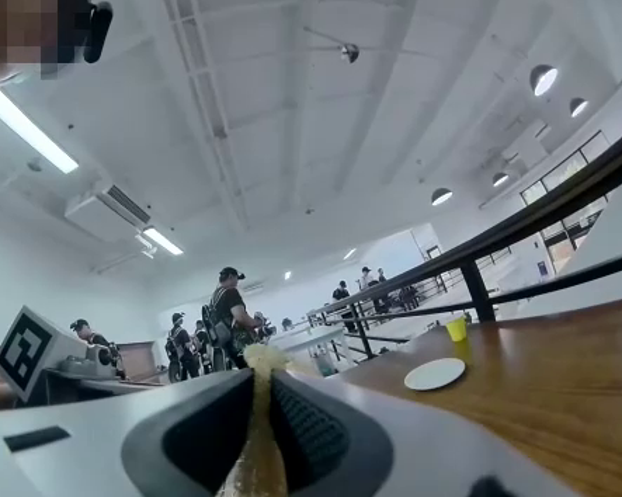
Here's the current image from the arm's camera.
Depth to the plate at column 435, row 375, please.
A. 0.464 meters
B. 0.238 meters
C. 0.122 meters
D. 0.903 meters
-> A
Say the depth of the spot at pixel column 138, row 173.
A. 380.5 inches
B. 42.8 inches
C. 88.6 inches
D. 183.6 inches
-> C
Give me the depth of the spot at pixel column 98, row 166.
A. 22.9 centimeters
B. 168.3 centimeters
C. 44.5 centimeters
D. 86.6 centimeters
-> B
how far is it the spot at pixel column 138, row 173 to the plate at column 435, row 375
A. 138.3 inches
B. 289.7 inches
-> A
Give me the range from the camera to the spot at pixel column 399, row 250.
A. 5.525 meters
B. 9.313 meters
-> A
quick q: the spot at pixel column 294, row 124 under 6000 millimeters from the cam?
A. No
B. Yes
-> B
